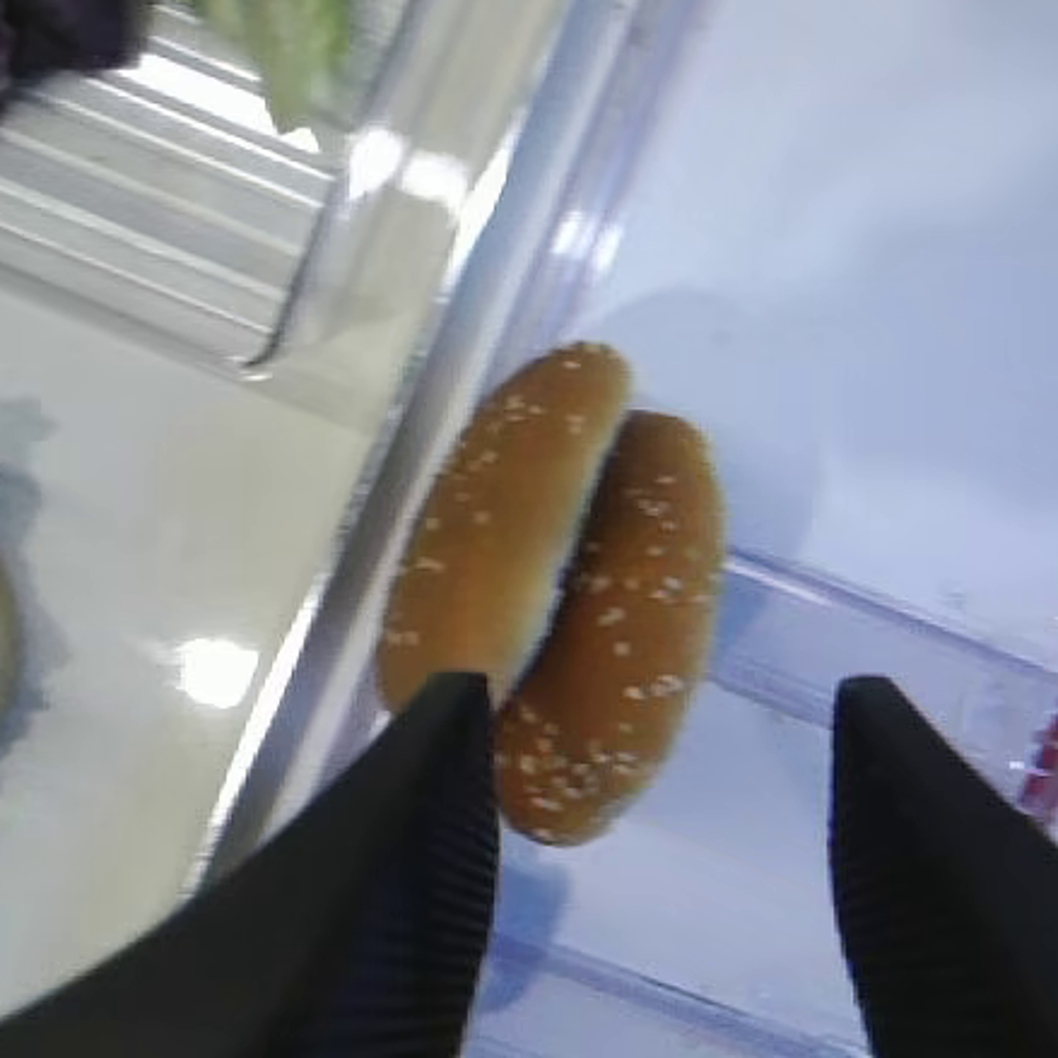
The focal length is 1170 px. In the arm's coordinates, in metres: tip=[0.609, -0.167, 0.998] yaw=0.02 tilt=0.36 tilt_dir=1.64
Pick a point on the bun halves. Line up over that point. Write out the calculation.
Bun halves: pixel (562, 620)
Going straight down, the gripper lands at: (668, 611)
Error right in the image ≈ -0.020 m
Error up in the image ≈ -0.004 m
Image right, in the arm's axes = (cos(yaw), sin(yaw)) = (cos(0.02), sin(0.02)) = (1.000, 0.020)
Image up, in the arm's axes = (-sin(yaw), cos(yaw)) = (-0.020, 1.000)
Move = error right × image right + error up × image up = -0.020 × (1.000, 0.020) + (-0.004) × (-0.020, 1.000) = (-0.020, -0.004) m
New position = tip + move = (0.609, -0.167) + (-0.020, -0.004) = (0.589, -0.171) m
Distance to move = √((-0.020)² + (-0.004)²) = 0.02040 m
Lined up before moving (within 0.02 m)? 0.02040 ≥ 0.02, so no
